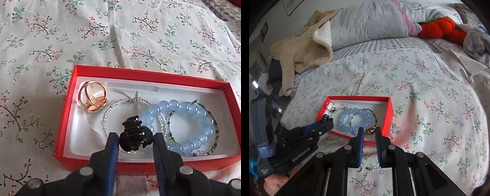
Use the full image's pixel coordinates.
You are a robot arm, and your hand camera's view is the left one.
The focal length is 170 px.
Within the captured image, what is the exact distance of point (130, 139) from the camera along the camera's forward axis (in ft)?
0.366

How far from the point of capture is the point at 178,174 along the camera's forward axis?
7.3cm

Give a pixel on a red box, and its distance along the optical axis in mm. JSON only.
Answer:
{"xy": [237, 110], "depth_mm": 156}

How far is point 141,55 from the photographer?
268 mm

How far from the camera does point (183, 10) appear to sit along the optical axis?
36.3 cm

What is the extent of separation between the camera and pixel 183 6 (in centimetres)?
37.1

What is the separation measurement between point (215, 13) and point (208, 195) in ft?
2.116

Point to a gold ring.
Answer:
(92,101)

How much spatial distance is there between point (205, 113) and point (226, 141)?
0.040 meters

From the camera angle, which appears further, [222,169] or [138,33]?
[138,33]

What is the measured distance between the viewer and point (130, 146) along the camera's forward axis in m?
0.111

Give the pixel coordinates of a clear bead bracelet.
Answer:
[111, 112]

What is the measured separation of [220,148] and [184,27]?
0.984ft

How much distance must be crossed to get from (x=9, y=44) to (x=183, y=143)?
1.036 feet

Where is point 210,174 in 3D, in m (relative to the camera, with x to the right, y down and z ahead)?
(0.103, 0.090, 0.166)

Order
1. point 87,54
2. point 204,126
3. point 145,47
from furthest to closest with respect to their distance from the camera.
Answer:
1. point 145,47
2. point 87,54
3. point 204,126

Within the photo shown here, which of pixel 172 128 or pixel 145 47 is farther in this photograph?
pixel 145 47

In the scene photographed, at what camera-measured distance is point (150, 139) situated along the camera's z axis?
115 mm

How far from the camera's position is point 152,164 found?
123mm

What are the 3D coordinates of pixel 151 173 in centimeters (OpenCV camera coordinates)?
(2.9, 7.4, 15.5)
